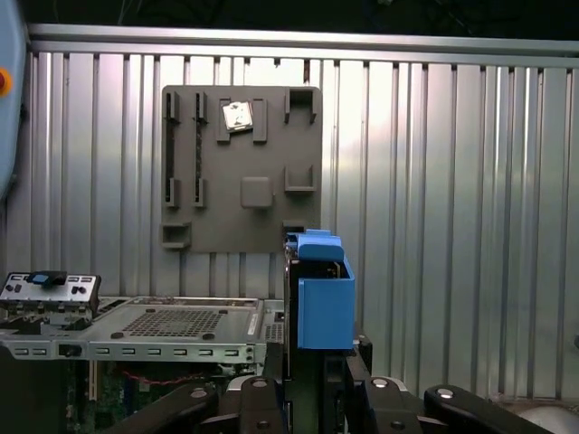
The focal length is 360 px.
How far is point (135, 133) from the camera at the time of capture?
0.47m

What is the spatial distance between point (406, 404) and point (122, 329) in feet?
1.00

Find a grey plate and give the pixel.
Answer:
[240,207]

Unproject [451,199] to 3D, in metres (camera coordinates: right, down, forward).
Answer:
(0.220, -0.031, 0.482)

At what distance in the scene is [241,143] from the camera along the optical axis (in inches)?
18.34

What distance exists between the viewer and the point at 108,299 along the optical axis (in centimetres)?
45.1

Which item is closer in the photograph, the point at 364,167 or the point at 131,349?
the point at 131,349

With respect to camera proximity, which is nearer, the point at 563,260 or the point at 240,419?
the point at 240,419

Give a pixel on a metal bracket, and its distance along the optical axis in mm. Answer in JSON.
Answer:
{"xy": [50, 289], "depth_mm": 342}

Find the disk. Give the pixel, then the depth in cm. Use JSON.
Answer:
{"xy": [324, 304], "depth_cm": 12.1}

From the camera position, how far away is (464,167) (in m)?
0.48

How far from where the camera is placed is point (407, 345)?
19.02 inches

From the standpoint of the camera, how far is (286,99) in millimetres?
443

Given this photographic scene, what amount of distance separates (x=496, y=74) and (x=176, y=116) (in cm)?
43.0

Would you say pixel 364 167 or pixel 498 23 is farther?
pixel 498 23

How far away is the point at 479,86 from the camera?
481 millimetres

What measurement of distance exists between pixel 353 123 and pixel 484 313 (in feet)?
1.03

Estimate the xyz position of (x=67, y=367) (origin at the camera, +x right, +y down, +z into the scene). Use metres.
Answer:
(-0.284, 0.187, 0.453)

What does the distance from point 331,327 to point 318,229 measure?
355mm

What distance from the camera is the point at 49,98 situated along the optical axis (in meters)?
0.47
